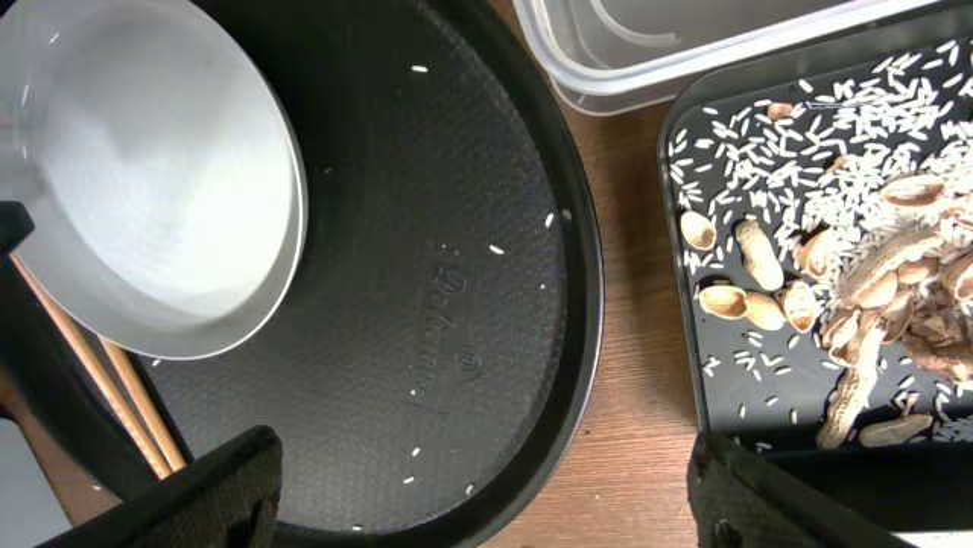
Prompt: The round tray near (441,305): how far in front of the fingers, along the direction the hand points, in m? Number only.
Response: 0.15

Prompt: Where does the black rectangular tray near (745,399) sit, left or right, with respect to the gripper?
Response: right

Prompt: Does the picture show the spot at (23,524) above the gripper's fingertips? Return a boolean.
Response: False

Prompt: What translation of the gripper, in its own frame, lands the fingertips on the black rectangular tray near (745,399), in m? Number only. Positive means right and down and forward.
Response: (0.12, 0.08, 0.11)

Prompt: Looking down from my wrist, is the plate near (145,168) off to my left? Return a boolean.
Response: True

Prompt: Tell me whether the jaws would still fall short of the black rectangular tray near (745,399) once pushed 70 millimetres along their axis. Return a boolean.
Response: True

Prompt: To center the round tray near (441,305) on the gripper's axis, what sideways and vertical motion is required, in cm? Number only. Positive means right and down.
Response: (-2, 5)

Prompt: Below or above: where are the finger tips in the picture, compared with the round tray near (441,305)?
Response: Below

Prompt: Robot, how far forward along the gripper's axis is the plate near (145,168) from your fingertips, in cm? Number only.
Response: 19

